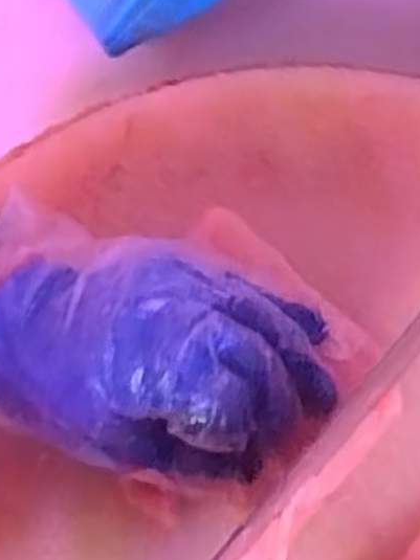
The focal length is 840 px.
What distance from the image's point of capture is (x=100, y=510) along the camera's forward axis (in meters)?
0.365

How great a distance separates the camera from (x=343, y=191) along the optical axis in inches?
15.53

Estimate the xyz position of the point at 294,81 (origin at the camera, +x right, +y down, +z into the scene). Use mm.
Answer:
(43, -101, 414)

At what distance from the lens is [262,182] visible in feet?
1.316

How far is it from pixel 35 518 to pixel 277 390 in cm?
12.8

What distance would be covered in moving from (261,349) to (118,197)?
13.9cm

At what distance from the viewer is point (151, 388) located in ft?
0.958

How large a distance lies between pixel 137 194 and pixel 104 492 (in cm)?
13.8

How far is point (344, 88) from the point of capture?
0.408m

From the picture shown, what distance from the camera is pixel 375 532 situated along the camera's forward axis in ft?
1.107

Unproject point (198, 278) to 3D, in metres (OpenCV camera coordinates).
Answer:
(-0.004, -0.001, 0.315)

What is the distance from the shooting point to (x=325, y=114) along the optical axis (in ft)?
1.328

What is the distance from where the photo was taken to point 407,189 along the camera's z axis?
390 mm

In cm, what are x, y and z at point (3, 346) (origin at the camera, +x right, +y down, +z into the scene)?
(-7.3, 2.3, 31.1)

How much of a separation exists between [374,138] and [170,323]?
164 mm

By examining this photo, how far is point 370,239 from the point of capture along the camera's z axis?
1.265ft

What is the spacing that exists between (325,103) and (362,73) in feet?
0.087
